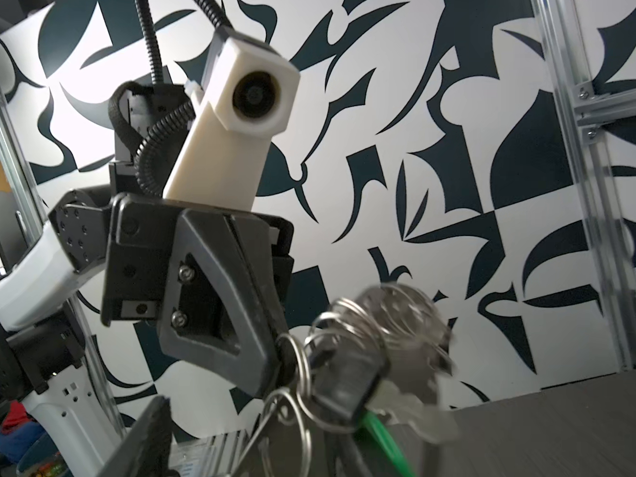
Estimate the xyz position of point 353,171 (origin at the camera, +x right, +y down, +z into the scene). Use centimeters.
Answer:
(6.0, -11.9, 63.7)

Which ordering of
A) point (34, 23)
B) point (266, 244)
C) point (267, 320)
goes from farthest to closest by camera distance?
point (34, 23) → point (266, 244) → point (267, 320)

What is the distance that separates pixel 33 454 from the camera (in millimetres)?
681

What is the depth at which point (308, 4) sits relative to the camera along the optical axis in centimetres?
58.2

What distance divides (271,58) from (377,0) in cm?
57.8

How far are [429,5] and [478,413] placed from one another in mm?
662

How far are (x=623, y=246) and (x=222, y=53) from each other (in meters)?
0.76

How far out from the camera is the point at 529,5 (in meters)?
0.61

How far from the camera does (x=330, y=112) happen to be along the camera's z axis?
0.62 meters

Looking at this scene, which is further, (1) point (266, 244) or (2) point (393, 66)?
(2) point (393, 66)

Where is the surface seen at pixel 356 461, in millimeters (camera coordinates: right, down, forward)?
(8, 48, 78)

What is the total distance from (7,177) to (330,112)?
699mm

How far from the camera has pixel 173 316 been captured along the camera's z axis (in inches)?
5.44

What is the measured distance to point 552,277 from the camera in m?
0.69

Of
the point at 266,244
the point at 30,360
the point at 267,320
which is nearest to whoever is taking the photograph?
the point at 267,320

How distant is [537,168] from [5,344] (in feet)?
2.79

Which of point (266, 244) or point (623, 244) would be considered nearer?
point (266, 244)

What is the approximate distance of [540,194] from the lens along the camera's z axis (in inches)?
26.21

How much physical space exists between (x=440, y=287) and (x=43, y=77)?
35.45 inches

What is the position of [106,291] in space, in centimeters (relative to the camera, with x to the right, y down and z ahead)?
(-10.0, 2.4, 13.7)

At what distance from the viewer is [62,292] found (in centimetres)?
29.2

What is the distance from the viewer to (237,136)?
0.15 m
